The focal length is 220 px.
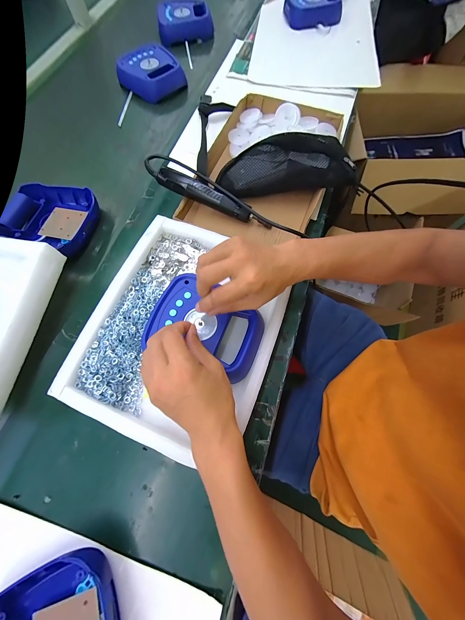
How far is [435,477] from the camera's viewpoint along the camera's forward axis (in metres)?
0.242

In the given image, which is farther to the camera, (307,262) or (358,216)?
(358,216)

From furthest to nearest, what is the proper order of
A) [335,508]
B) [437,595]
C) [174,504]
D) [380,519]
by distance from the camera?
[335,508] → [174,504] → [380,519] → [437,595]

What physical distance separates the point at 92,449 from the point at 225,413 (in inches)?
9.68

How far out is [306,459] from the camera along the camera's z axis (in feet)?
1.558

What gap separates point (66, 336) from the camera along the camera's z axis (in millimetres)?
399

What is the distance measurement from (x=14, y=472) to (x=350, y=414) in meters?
0.547

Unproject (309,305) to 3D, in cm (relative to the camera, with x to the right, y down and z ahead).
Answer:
(21.6, -1.4, 61.8)

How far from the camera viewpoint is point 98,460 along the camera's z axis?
0.335 m

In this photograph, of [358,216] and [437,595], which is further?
[358,216]

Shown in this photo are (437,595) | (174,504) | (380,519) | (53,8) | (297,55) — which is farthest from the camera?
(53,8)

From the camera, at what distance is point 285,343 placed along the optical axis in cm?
39.2

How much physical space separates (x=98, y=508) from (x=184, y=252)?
423 mm

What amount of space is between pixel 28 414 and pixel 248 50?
105.9cm

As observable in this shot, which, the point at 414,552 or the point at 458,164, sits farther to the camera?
the point at 458,164

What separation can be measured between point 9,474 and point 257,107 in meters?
0.891

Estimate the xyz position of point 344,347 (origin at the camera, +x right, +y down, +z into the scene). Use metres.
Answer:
(0.274, 0.092, 0.543)

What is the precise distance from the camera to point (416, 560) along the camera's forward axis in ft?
0.678

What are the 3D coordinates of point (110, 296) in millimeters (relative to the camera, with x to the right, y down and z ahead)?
(-216, -24, 393)

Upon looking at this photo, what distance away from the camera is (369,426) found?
36.2 cm

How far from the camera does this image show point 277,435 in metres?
0.487

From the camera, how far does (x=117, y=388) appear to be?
34.4cm

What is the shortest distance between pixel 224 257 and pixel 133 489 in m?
0.359
